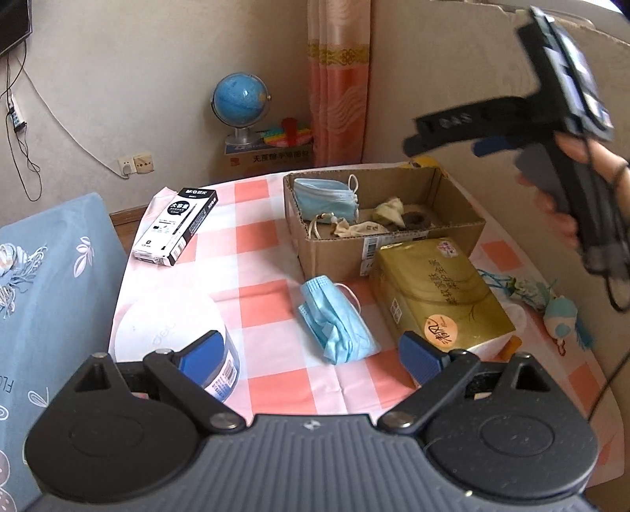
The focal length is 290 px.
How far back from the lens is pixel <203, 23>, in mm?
I'd estimate 776 millimeters.
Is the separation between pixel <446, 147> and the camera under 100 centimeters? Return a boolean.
true
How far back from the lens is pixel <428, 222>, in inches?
Depth: 14.8 inches.
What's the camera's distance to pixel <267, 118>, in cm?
The depth is 113.7 centimeters.
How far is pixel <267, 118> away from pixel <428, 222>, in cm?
Best guess: 101.0 centimeters.
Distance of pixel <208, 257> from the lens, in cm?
Close to 36.3 centimeters.
